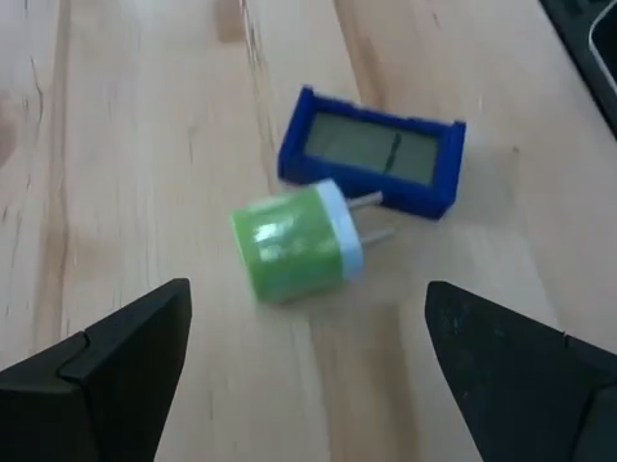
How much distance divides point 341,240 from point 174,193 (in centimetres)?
7.2

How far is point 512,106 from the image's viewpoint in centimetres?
18.2

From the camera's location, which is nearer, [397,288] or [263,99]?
[397,288]

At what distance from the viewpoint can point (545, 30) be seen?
199mm

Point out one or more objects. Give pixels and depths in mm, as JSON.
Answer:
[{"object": "boxy blue clock", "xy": [371, 148], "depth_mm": 155}, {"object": "green cylindrical plug", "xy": [296, 241], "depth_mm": 124}]

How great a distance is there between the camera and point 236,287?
0.145m

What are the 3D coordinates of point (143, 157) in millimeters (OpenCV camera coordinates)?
(-67, -30, 163)

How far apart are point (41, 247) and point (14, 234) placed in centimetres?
1.3

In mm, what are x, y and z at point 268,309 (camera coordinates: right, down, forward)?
(-14, 27, 142)

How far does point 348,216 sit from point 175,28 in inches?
5.27

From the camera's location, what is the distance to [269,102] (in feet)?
0.580

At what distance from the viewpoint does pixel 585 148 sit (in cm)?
17.5

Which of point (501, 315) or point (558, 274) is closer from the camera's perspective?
point (501, 315)

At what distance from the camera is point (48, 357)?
6.3 cm

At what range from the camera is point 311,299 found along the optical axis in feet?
0.475

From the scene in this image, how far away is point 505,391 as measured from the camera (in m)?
0.080

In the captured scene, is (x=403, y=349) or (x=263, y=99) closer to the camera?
(x=403, y=349)

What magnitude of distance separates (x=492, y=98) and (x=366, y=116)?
6.3 cm
